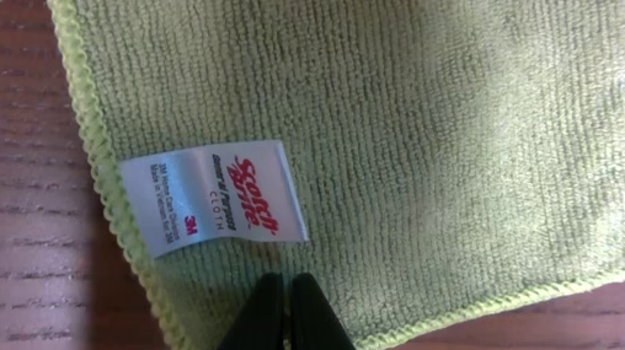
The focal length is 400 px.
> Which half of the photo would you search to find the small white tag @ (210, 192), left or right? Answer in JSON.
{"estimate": "left"}
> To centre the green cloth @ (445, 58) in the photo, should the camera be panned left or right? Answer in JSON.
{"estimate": "right"}
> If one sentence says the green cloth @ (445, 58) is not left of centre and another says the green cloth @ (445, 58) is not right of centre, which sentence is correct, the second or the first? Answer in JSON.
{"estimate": "the first"}
